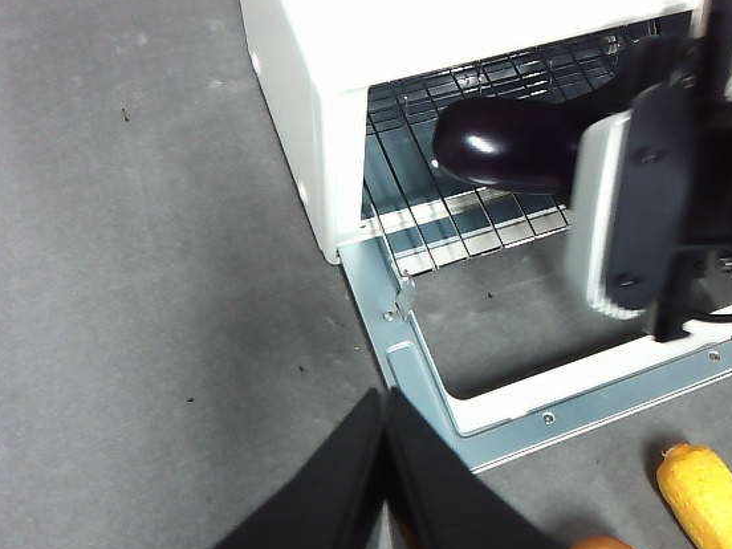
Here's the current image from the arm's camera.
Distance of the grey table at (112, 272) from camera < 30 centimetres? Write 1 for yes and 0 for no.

0

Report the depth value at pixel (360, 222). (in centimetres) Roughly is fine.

39 centimetres

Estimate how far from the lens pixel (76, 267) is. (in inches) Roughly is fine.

17 inches

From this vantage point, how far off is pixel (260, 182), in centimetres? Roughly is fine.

48 centimetres

